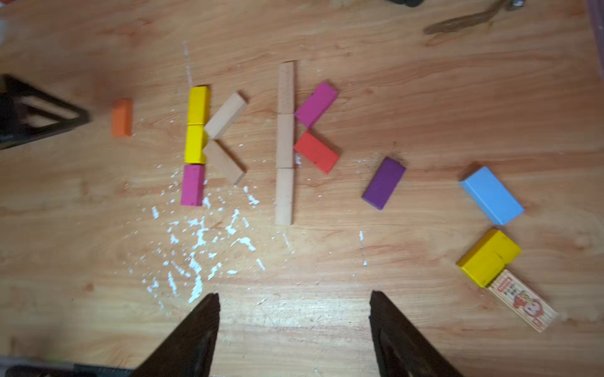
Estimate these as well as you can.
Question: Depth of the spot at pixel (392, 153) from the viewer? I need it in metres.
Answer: 0.291 m.

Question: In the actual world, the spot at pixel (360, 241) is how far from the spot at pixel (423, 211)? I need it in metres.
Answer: 0.088 m.

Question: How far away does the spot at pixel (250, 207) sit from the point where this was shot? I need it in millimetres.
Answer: 325 mm.

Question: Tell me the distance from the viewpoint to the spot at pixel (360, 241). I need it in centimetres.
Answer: 28.8 cm.

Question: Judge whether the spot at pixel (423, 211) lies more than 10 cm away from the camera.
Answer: Yes.

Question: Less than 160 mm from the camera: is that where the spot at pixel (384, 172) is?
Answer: No.

